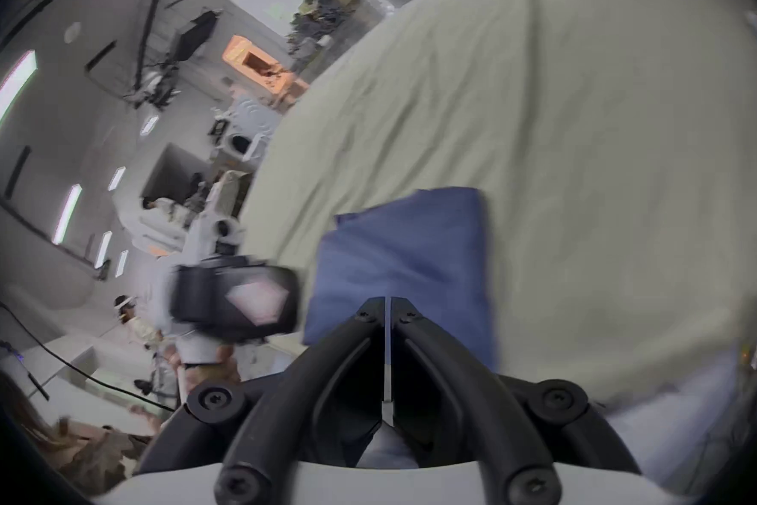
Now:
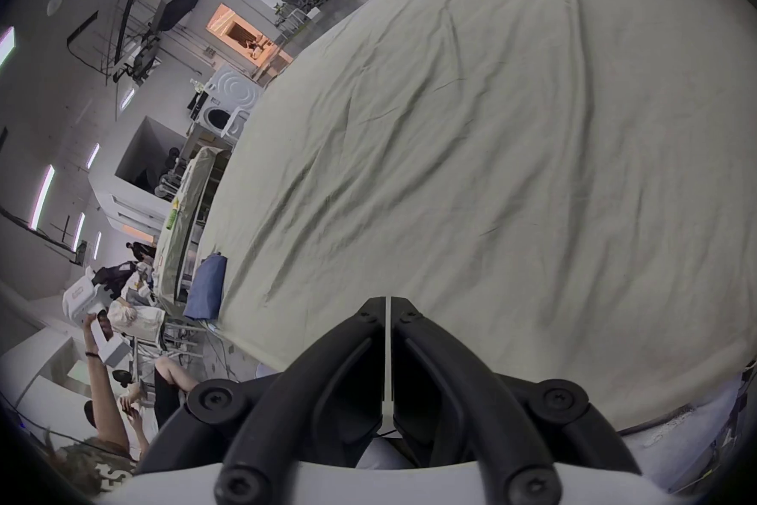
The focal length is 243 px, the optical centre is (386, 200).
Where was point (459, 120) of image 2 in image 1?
[431, 135]
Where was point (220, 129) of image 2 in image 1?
[242, 154]
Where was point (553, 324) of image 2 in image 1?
[498, 287]
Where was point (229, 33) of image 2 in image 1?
[245, 62]
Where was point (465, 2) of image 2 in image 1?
[445, 28]
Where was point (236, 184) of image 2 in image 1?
[260, 203]
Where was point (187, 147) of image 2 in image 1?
[211, 172]
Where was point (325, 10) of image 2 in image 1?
[336, 37]
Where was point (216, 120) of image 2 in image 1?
[238, 146]
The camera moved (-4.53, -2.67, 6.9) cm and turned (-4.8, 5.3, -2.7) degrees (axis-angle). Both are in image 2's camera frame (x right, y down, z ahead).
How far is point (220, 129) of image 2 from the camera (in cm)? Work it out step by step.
Same point in image 1: (242, 154)
Lens distortion: too large to triangulate
Depth ≈ 243.6 cm
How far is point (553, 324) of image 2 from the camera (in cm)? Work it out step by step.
Same point in image 1: (498, 287)
Lens distortion: too large to triangulate
Depth ≈ 13.6 cm
